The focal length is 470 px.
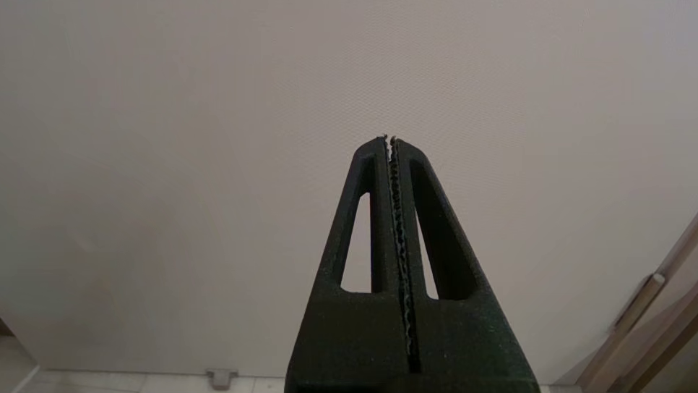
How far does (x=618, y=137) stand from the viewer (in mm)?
370

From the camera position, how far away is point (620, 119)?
1.179 ft

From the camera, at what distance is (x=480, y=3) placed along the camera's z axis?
313 mm

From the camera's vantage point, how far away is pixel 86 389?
813 millimetres

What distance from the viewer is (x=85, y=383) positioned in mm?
820

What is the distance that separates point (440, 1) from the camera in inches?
12.38

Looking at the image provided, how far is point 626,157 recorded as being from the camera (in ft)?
1.26

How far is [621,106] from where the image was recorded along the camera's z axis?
35.3 cm
